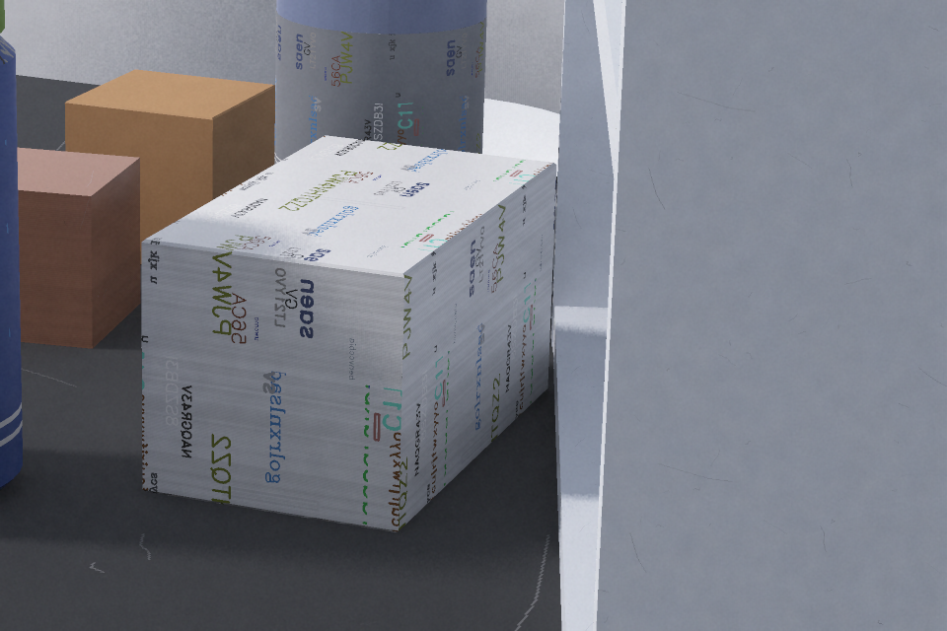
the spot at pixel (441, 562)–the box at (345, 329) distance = 6.5 cm
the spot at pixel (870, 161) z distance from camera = 46.0 cm
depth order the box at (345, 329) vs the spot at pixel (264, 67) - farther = the spot at pixel (264, 67)
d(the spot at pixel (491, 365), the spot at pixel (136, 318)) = 16.0 cm
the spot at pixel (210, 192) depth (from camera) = 97.4 cm
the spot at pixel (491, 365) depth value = 82.3 cm
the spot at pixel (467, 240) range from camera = 78.8 cm
